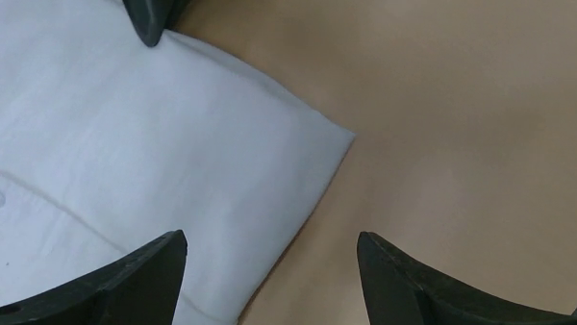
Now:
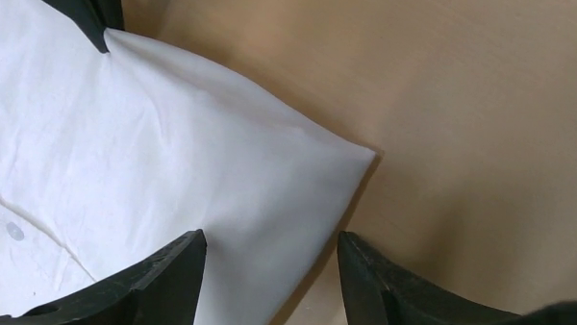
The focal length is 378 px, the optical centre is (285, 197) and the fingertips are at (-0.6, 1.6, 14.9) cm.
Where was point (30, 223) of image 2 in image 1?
[23, 187]
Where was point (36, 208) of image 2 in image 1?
[33, 172]
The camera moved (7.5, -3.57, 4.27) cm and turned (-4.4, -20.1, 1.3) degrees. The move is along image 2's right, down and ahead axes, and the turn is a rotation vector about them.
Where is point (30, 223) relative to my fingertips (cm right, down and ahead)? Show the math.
Same point in image 1: (23, 187)
Lens distortion: small
Without the rotation = (23, 187) rotated by (4.4, 20.1, -1.3) degrees = (185, 165)
Shift in x = 185 - 30 = 155 px
Pixels from centre = 185 - 285 = -100 px
Depth = (focal length * move right - pixels from centre * move ahead) / shift = (378 * 7.5 - (-100) * 4.27) / 155 = (2835 - (-427)) / 155 = 3262 / 155 = 21.0 cm
Right of the camera: about -14.4 cm
Down from the camera: about 1.5 cm
Offset = (right, down, depth) - fingertips = (-14.4, 1.5, 21.0) - (-0.6, 1.6, 14.9) = (-13.8, -0.1, 6.1) cm
Would closing now pinch that exact spot? no
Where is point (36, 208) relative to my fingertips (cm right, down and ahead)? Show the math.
Same point in image 1: (33, 172)
Lens distortion: small
Without the rotation = (33, 172) rotated by (4.4, 20.1, -1.3) degrees = (192, 152)
Shift in x = 192 - 36 = 156 px
Pixels from centre = 192 - 285 = -93 px
Depth = (focal length * move right - pixels from centre * move ahead) / shift = (378 * 7.5 - (-93) * 4.27) / 156 = (2835 - (-397.11)) / 156 = 3232.11 / 156 = 20.7 cm
Right of the camera: about -13.8 cm
Down from the camera: about 0.6 cm
Offset = (right, down, depth) - fingertips = (-13.8, 0.6, 20.7) - (-0.6, 1.6, 14.9) = (-13.2, -1.0, 5.8) cm
Would closing now pinch that exact spot? no
